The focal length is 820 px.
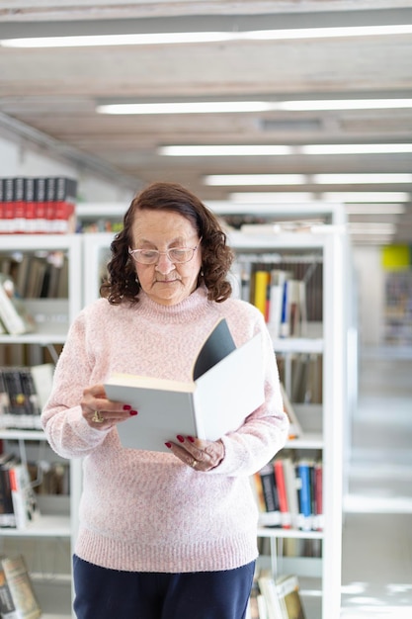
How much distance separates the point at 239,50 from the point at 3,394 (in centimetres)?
263

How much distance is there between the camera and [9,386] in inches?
146

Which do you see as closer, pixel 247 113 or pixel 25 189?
pixel 25 189

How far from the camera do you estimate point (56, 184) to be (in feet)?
12.3

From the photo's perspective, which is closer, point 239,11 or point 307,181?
point 239,11

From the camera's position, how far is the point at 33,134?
7.86 meters

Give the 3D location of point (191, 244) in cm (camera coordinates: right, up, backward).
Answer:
(-3, 14, -182)

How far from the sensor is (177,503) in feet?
5.64

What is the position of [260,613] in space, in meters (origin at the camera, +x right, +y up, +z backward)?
(0.23, -1.30, -3.51)

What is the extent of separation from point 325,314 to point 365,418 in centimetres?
845

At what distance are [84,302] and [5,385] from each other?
56 centimetres

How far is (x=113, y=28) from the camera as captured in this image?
4262 mm

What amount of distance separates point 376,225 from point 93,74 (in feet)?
42.3

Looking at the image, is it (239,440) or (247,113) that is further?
(247,113)

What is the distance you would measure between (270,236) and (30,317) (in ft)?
3.97

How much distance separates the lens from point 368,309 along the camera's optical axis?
2716 cm

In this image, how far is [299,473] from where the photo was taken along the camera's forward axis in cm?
352

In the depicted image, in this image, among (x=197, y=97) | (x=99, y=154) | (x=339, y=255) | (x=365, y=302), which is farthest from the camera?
(x=365, y=302)

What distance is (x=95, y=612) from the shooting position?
1724 mm

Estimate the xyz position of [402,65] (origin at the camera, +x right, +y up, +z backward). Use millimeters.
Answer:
(1284, 1590, -5352)

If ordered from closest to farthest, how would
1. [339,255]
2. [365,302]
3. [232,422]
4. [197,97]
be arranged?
1. [232,422]
2. [339,255]
3. [197,97]
4. [365,302]

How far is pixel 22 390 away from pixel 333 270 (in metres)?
1.48

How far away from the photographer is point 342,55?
16.8 ft
